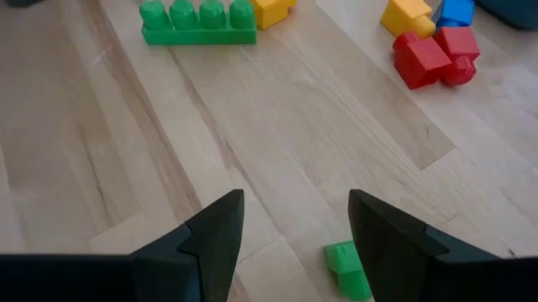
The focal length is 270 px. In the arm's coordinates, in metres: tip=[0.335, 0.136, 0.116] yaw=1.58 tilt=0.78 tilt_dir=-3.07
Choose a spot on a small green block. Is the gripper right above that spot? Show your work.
Small green block: at (346, 268)
Going straight down, the gripper lands at: (292, 237)
Error right in the image ≈ 0.037 m
Error up in the image ≈ -0.024 m
Image right, in the arm's axes = (cos(yaw), sin(yaw)) = (cos(1.58), sin(1.58)) = (-0.009, 1.000)
Image up, in the arm's axes = (-sin(yaw), cos(yaw)) = (-1.000, -0.009)
Move = error right * image right + error up * image up = 0.037 * (-0.009, 1.000) + (-0.024) * (-1.000, -0.009) = (0.024, 0.037) m
Goal = tip + move = (0.335, 0.136) + (0.024, 0.037) = (0.359, 0.173) m
Length of the move = sqrt(0.024^2 + 0.037^2) = 0.044 m
Lined up (within 0.02 m)? 0.044 >= 0.02, so no
